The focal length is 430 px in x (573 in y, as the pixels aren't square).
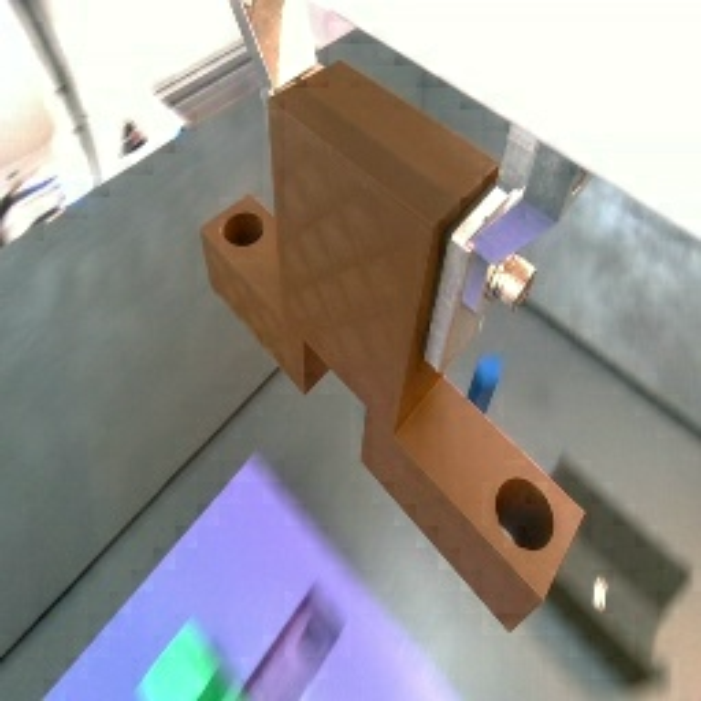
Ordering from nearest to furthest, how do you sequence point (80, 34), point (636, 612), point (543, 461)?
point (636, 612) < point (543, 461) < point (80, 34)

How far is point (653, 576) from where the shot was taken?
1.192ft

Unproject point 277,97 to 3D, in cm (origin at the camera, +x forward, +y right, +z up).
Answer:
(13.4, -2.0, 6.0)

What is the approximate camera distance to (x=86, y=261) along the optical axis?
388 millimetres

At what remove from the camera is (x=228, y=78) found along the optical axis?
34.80 inches

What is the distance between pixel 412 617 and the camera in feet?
1.21

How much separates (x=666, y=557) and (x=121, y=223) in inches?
21.02

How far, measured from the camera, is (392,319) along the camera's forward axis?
13.5 cm

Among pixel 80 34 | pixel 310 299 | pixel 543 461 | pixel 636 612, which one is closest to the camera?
pixel 310 299

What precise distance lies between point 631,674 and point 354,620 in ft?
0.71

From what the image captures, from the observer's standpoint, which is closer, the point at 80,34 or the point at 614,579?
the point at 614,579

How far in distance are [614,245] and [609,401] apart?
135mm

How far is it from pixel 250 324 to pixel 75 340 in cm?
25.1

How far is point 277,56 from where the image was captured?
0.14 meters

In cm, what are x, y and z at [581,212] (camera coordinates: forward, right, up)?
(50.6, 28.5, 12.6)

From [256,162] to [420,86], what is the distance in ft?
0.89

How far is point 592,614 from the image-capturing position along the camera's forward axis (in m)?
0.33

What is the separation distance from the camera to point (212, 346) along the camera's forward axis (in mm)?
448

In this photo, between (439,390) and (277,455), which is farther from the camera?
(277,455)

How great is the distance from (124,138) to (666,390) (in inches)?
26.18

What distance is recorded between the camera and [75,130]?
489 millimetres

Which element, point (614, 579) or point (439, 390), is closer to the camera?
point (439, 390)

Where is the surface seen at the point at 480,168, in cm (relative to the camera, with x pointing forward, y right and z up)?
(12.0, 3.9, 3.9)
